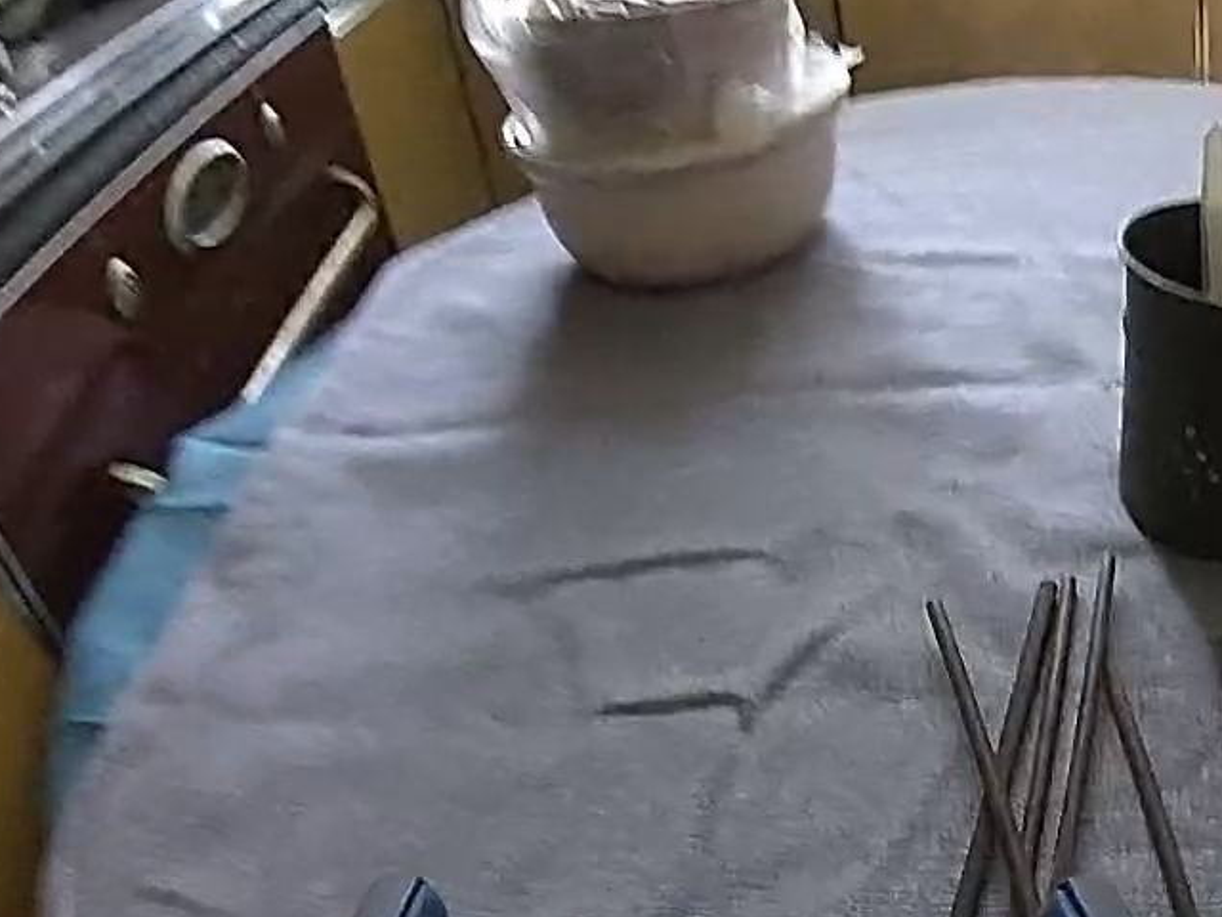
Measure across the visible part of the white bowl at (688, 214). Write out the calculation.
True size ~ 14.8 cm
Edge pixels: (540, 208), (830, 185)
Size in the image = sqrt((830 - 540)**2 + (208 - 185)**2) = 291 px
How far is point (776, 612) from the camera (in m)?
0.397
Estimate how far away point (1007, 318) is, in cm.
51.8
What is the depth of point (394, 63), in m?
0.991
